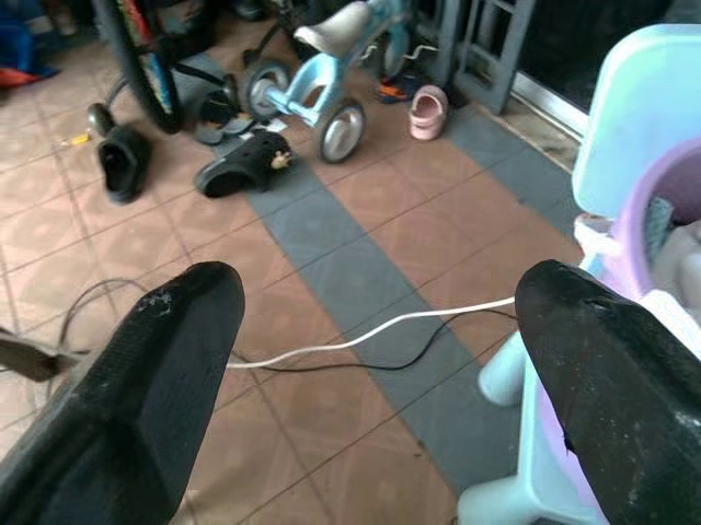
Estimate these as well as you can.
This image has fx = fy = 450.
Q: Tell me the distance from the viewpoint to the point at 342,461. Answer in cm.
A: Approx. 79.7cm
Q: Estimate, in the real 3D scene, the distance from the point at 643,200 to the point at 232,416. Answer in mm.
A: Approx. 768mm
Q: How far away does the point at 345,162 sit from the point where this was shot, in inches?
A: Approx. 46.6in
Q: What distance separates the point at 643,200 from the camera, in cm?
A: Approx. 32.4cm
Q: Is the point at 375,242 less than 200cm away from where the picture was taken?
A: Yep
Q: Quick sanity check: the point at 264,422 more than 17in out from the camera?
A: Yep
